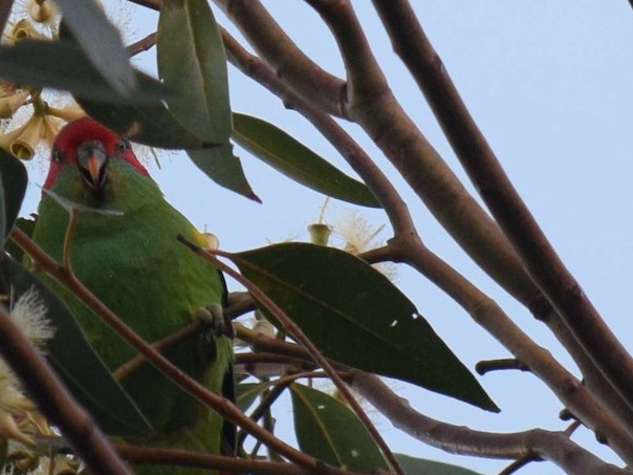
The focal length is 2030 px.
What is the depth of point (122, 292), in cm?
81.4
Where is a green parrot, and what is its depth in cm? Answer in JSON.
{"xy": [154, 310], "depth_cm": 80.8}
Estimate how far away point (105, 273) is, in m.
0.821
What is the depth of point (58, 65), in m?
0.478
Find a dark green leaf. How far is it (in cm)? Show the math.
Location: (357, 317)
Edges: (235, 255), (496, 408)
Span in pixels = √((496 − 235)² + (408 − 255)²) = 303 px
Real span ≈ 9.7 cm
Depth = focal length × real span ÷ span in pixels = 2030 × 9.7 ÷ 303 = 65.0 cm
